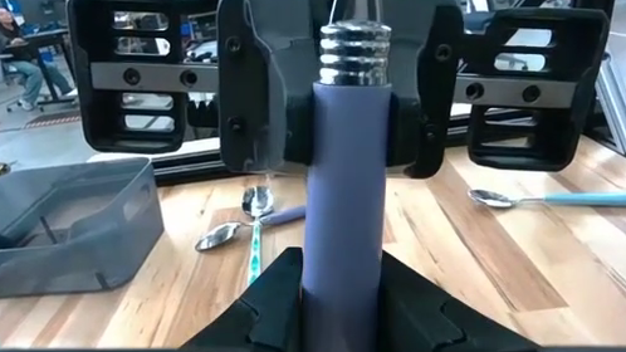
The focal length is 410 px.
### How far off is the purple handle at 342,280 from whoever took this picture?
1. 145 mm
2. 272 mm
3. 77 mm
3.

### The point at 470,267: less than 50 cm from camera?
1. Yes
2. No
1.

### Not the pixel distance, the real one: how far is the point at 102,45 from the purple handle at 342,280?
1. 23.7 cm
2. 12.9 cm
2.

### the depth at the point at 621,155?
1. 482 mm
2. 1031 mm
1.

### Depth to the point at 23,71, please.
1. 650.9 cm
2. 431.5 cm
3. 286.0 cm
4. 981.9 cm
2.

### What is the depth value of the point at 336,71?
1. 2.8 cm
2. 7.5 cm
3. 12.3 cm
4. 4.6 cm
2.

